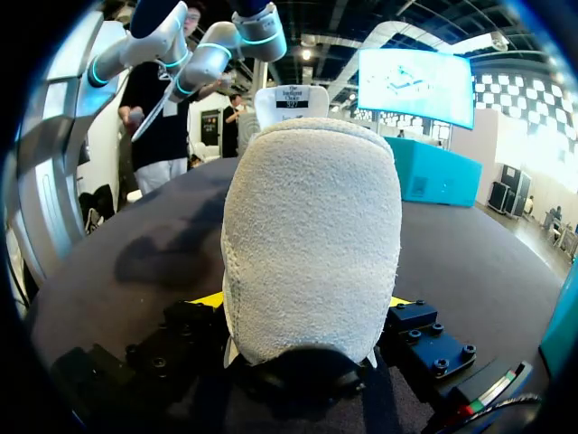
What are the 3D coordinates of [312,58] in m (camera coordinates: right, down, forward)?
(0.364, -5.267, 4.430)

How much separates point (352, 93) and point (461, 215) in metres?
6.800

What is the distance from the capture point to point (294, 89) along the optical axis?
0.540 feet

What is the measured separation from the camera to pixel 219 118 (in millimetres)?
4004

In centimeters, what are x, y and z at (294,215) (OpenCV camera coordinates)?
(-0.2, -0.2, 5.8)

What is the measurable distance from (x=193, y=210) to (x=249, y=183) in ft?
0.946

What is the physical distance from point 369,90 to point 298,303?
1.792 m

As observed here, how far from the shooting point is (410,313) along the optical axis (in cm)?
7.0

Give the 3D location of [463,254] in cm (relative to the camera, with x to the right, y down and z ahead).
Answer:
(23.8, 4.7, 20.1)

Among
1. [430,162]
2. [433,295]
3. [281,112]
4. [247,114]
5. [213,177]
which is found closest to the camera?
[433,295]

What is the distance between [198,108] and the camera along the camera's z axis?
3.777 meters

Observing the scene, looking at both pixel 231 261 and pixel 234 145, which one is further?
pixel 234 145

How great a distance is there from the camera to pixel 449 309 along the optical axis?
12.3cm

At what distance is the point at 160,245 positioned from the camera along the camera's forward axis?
193 mm

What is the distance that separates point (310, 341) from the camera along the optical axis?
5.3 centimetres

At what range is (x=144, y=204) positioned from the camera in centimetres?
30.9

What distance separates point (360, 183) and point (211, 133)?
5230 millimetres

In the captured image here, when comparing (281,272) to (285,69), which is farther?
(285,69)

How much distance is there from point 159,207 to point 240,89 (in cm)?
696.9

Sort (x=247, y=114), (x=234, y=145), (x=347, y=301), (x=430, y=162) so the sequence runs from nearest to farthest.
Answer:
(x=347, y=301)
(x=430, y=162)
(x=247, y=114)
(x=234, y=145)

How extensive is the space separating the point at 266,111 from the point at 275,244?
16.7 centimetres

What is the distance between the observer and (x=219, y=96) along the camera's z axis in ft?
14.468

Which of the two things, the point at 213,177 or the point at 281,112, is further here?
the point at 213,177
